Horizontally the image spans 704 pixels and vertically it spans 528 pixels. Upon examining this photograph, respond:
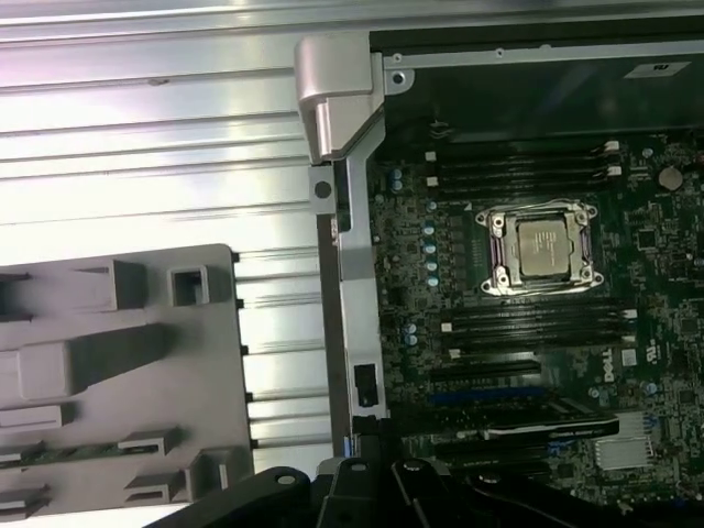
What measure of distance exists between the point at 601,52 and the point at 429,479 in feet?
0.710

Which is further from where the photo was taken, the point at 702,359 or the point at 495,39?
the point at 702,359

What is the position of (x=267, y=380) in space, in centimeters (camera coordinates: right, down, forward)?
(-6.9, 9.3, 36.8)

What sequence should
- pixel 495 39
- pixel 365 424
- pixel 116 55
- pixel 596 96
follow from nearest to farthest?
pixel 365 424 → pixel 495 39 → pixel 596 96 → pixel 116 55

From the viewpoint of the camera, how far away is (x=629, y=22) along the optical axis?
0.213 meters

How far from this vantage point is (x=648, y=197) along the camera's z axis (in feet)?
1.184

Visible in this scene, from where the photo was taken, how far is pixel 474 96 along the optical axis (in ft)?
0.856

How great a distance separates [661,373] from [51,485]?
0.512 m

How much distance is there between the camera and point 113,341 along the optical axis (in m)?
0.280

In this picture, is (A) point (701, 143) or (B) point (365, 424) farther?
(A) point (701, 143)

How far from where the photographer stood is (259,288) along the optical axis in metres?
0.371

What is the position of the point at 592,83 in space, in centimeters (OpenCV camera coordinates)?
(14.5, -11.2, 25.8)

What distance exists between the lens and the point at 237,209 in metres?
0.373

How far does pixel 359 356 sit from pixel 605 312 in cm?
25.4

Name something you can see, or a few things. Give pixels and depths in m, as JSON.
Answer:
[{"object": "square processor socket", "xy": [541, 248], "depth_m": 0.350}]

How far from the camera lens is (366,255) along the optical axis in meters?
0.214

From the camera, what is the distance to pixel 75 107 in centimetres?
37.4

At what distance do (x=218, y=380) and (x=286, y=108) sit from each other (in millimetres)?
239
